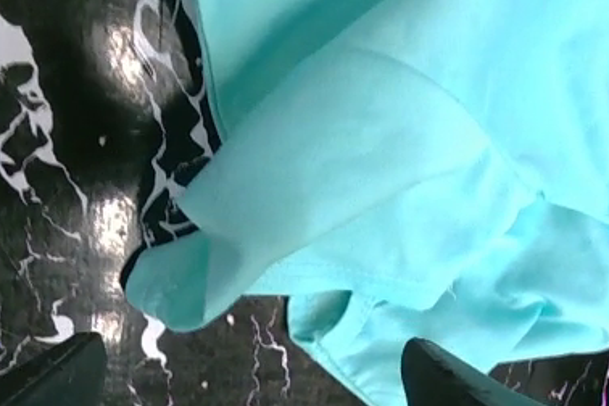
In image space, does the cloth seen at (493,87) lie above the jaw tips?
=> Yes.
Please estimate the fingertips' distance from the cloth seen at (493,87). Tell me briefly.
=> Right now, the cloth is 12.9cm from the gripper tips.
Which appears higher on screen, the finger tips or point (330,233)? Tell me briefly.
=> In the camera image, point (330,233) appears higher than the finger tips.
